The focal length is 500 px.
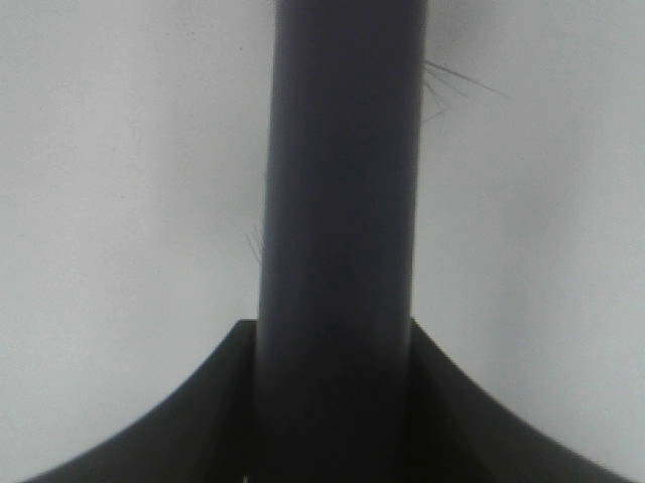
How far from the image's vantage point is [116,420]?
0.218 m

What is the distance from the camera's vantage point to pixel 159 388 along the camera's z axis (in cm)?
21.8

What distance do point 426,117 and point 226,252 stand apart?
0.099 m

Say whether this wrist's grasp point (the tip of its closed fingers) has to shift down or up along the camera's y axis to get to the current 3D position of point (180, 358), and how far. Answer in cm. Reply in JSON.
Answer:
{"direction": "down", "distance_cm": 2.6}

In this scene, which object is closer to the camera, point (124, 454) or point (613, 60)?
point (124, 454)

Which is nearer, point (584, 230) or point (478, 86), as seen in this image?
point (478, 86)

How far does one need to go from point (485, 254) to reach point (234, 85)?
130 millimetres

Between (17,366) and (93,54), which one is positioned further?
(17,366)

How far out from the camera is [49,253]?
0.195m

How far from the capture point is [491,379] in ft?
0.802

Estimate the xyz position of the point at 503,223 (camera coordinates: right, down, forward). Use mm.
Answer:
(80, 0, 223)

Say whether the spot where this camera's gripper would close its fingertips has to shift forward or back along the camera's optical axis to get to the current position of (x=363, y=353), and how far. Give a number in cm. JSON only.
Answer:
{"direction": "back", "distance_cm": 3.1}

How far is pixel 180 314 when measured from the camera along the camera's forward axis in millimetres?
210

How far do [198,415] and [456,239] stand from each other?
16.6 cm

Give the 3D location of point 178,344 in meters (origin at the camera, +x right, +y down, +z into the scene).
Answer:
(-0.061, 0.051, 0.214)

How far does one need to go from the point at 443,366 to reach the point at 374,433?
0.68 inches

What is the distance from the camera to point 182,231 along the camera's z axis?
0.661 feet

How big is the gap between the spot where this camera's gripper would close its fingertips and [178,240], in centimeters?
10.3

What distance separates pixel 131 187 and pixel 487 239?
0.151m

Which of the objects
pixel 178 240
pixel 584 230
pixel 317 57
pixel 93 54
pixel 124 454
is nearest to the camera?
pixel 124 454

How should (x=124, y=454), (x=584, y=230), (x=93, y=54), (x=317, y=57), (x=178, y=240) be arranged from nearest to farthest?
1. (x=124, y=454)
2. (x=317, y=57)
3. (x=93, y=54)
4. (x=178, y=240)
5. (x=584, y=230)

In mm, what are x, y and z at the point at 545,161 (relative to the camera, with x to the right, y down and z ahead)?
(96, -27, 219)

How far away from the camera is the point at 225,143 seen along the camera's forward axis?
0.195 meters

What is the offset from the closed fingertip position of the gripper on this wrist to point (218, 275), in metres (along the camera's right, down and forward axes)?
(-0.043, -0.010, 0.088)

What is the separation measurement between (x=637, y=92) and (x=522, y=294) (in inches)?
3.93

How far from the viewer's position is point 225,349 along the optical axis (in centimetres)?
9.8

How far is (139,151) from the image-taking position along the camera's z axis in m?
0.191
